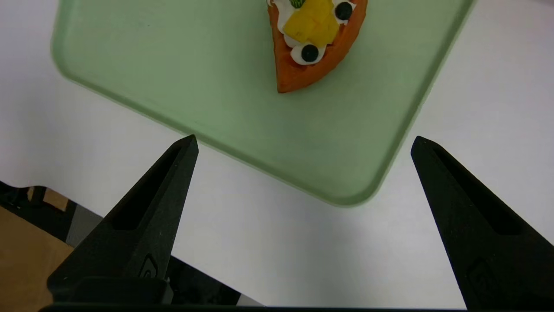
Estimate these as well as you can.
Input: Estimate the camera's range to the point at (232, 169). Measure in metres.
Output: Around 0.297 metres
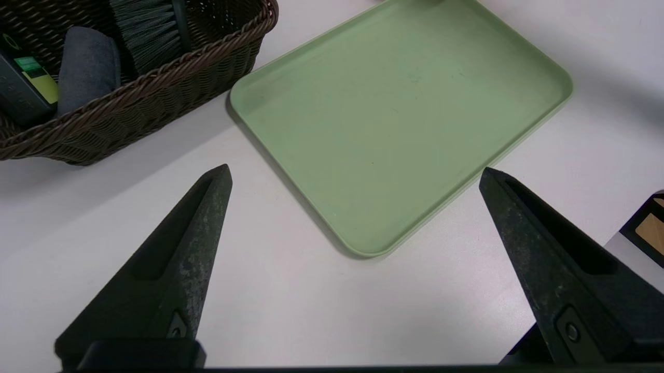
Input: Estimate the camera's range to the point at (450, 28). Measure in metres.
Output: Around 0.470 metres
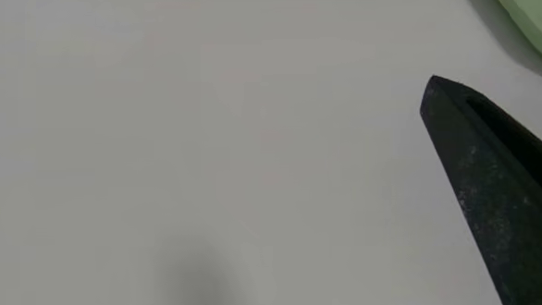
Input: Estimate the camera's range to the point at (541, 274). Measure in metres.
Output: Around 0.097 metres
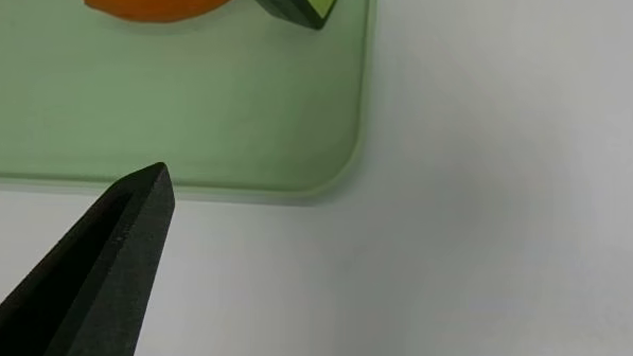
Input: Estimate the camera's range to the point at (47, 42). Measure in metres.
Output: Around 0.415 metres
